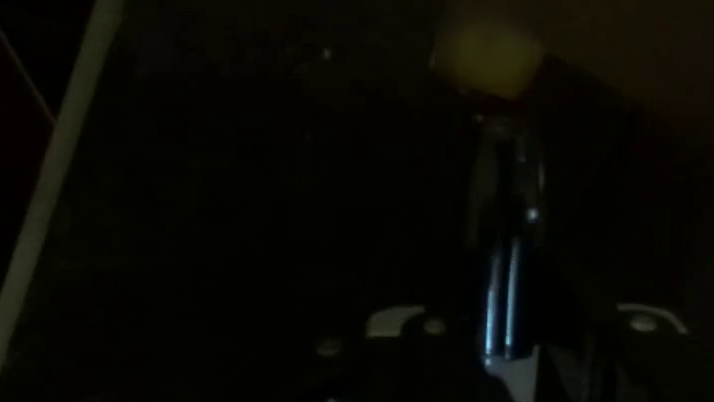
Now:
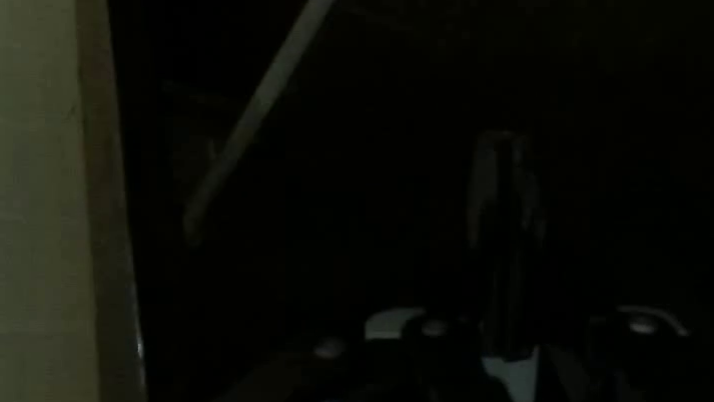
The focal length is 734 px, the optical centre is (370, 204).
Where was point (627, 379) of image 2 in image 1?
on the gripper
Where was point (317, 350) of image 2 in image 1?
on the gripper
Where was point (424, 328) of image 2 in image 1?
on the gripper
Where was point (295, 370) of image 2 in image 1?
on the gripper
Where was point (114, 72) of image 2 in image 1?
out of view
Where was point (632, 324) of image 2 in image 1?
on the gripper
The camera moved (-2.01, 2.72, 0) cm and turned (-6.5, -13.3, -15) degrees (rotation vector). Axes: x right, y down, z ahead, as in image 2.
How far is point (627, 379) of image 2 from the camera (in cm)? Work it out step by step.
Same point in image 1: it moves with the camera, so can't triangulate
Depth ~ 10.8 cm
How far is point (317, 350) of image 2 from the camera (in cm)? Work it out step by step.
Same point in image 1: it moves with the camera, so can't triangulate
Depth ~ 11.8 cm
